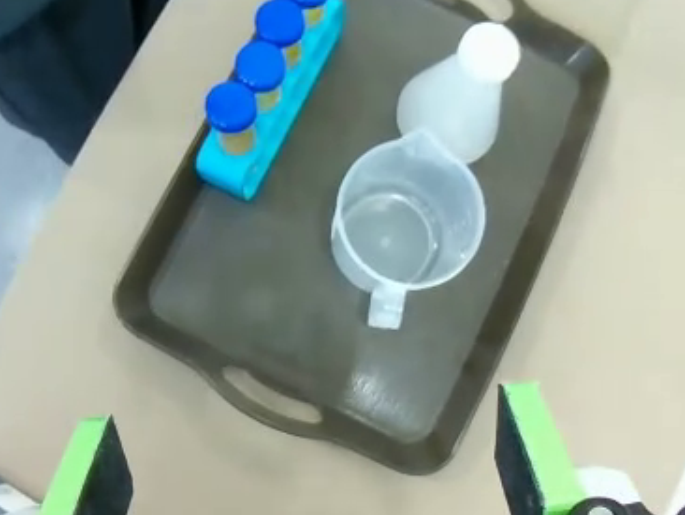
The blue rack at 291,109 appears at a camera distance of 52.0 cm.
The spot at 160,354 appears at a camera distance of 52.0 cm.
The spot at 435,225 appears at a camera distance of 53.4 cm.
